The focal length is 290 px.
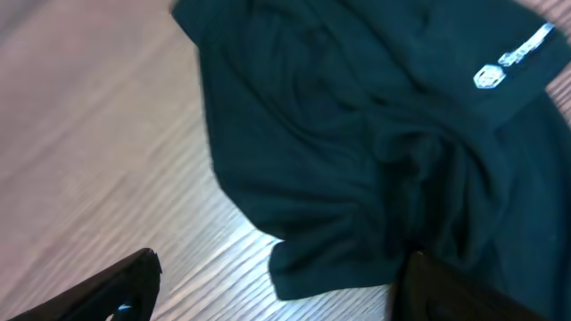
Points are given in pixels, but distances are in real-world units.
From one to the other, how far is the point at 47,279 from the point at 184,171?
176 millimetres

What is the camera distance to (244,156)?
0.261m

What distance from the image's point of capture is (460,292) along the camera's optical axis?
0.222ft

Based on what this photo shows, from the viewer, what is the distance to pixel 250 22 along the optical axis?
278mm

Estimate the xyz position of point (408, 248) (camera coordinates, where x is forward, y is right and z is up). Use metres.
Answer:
(0.227, 0.099, -0.070)

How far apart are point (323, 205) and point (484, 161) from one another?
0.126m

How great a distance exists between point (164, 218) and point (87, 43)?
0.740ft

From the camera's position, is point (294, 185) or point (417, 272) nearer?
point (417, 272)

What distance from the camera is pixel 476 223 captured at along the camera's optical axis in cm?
21.2

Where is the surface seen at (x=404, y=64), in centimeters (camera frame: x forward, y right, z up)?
(24.2, 10.2, 8.0)

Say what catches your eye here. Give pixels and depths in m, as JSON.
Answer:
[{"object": "small white logo", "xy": [512, 58], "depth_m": 0.219}]

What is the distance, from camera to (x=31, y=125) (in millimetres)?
322

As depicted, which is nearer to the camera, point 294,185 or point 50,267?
point 294,185

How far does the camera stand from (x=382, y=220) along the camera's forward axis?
23.3 cm

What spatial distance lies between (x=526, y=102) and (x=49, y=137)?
454 mm

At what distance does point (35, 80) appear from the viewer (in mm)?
331

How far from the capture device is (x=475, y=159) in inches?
8.62

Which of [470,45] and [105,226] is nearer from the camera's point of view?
[470,45]
